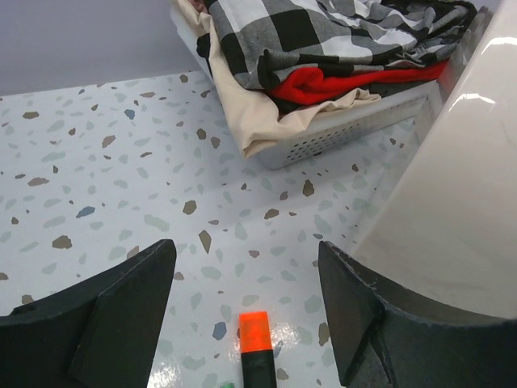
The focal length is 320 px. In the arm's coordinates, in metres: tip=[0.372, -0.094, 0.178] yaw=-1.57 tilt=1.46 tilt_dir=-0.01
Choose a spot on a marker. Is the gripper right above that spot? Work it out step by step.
Marker: at (257, 359)
Where the gripper would land: (241, 327)
Offset right in the picture ≈ 0.013 m
Offset up in the picture ≈ -0.026 m
Picture right, in the arm's axes = (cos(yaw), sin(yaw)) = (cos(-1.57), sin(-1.57)) = (0.001, -1.000)
Picture up, in the arm's axes = (-sin(yaw), cos(yaw)) = (1.000, 0.001)
Move = offset right · picture right + offset up · picture up = 0.013 · (0.001, -1.000) + (-0.026) · (1.000, 0.001) = (-0.026, -0.013) m
Goal = tip + move = (0.372, -0.094) + (-0.026, -0.013) = (0.346, -0.107) m
Length of the move = √((-0.026)² + (-0.013)²) = 0.029 m
Lined up (within 0.02 m)? 0.029 ≥ 0.02, so no
